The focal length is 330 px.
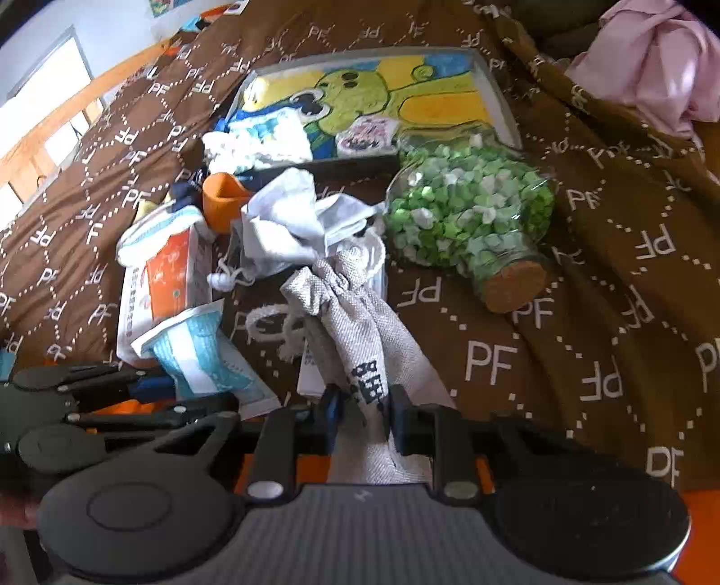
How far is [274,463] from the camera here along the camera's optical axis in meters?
0.06

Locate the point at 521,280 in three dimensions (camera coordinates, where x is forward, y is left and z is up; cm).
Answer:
(20.1, -10.3, 2.2)

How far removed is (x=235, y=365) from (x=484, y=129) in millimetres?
291

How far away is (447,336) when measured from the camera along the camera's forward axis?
222 millimetres

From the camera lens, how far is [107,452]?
4.10 inches

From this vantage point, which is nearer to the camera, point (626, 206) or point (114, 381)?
point (114, 381)

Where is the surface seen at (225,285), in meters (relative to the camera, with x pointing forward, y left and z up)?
(0.220, 0.097, 0.020)

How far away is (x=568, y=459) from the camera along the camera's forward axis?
60 mm

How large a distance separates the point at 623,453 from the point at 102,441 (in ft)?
0.88

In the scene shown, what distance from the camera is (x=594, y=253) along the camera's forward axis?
0.20m

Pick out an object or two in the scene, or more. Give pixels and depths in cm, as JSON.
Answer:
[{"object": "brown blanket", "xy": [585, 315], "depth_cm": 19.6}]

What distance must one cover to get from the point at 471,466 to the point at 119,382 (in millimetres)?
221

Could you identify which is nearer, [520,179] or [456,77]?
[520,179]

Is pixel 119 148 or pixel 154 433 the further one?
pixel 119 148

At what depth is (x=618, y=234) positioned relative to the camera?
0.649 feet

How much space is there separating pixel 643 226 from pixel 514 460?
239 millimetres

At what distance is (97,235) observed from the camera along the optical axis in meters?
0.32

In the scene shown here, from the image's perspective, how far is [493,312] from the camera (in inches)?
8.80
